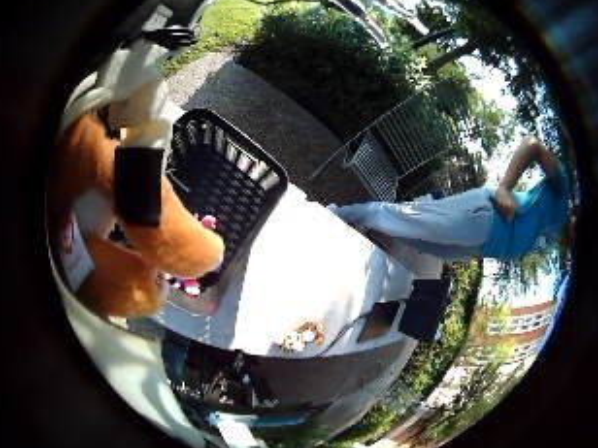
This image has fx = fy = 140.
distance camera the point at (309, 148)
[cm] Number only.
108.1

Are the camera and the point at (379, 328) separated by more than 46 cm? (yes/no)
yes

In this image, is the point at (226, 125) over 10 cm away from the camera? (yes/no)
yes

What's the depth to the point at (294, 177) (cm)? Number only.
102.4

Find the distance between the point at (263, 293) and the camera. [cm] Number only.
43.0

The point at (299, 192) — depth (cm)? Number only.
49.5

